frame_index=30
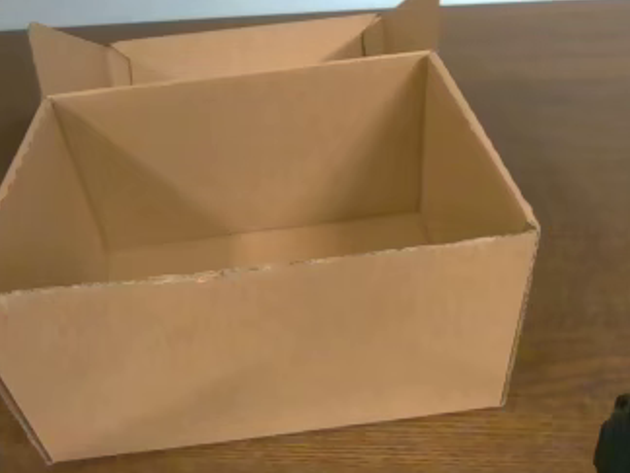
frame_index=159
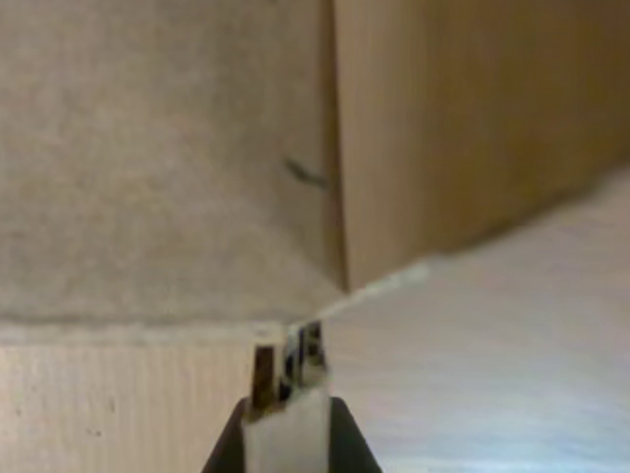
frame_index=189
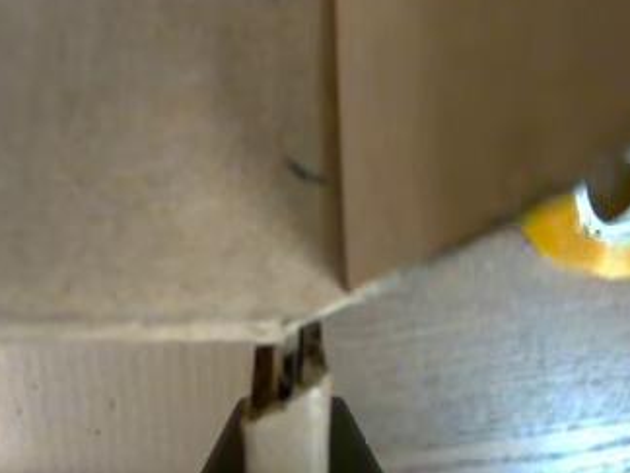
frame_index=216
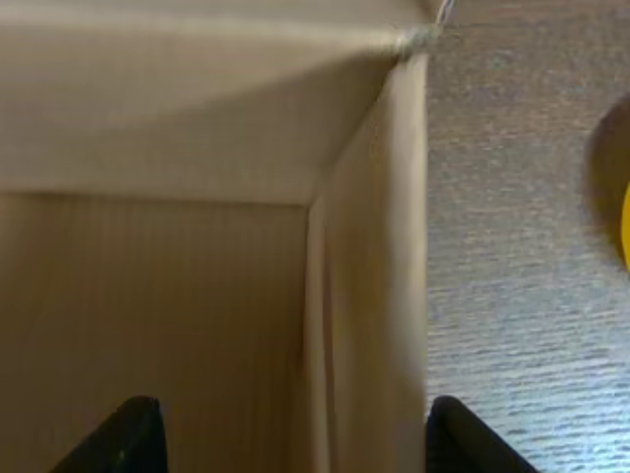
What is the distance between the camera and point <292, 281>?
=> Maybe 17.5 cm.
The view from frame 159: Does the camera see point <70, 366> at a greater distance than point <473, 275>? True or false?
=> false
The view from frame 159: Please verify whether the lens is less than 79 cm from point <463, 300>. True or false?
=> true
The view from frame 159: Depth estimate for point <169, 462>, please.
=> Point <169, 462> sits about 32.9 cm away.
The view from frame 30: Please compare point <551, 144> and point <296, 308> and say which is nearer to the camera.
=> Point <296, 308> is closer to the camera.
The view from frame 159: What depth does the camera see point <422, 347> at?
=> I'd say 36.2 cm.
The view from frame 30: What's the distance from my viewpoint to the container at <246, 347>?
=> Somewhere near 23.2 cm.
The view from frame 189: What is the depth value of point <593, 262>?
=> Somewhere near 19.2 cm.
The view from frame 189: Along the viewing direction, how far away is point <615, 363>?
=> Looks like 21.0 cm.
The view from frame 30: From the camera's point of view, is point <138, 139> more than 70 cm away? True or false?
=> false
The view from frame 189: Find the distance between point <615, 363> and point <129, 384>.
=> About 15.6 cm apart.
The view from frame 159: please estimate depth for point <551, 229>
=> It's roughly 38.0 cm from the lens.
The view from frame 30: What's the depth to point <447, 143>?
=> I'd say 29.1 cm.
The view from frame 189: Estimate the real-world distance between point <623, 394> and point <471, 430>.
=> Around 5.3 cm, point to point.
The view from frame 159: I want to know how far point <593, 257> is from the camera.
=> Depth: 38.5 cm.
